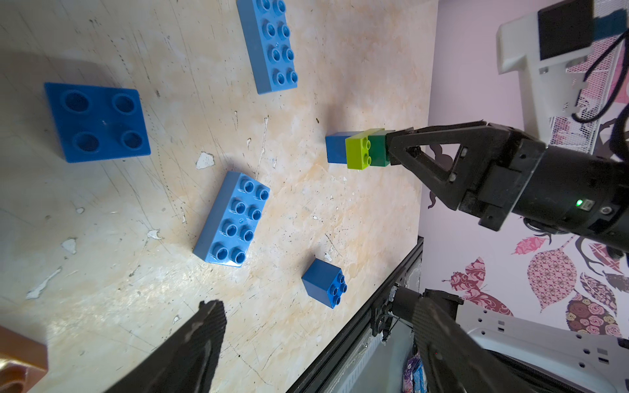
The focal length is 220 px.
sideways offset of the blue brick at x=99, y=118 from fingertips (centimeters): 10.0 to the left
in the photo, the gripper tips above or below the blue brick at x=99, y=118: below
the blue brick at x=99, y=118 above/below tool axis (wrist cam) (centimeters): 7.0 up
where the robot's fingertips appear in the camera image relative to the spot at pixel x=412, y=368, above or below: above
